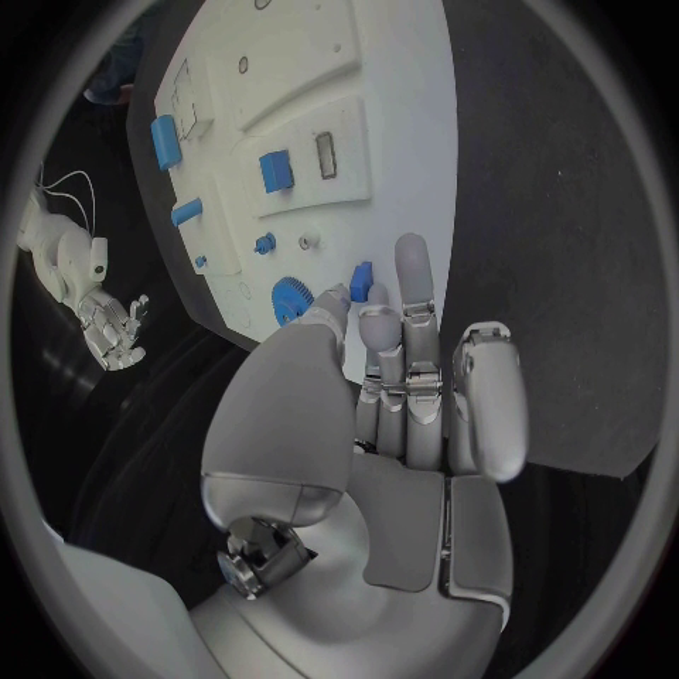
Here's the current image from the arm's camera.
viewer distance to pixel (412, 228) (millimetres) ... 121
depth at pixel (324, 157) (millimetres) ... 110
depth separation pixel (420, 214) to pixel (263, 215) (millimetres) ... 49
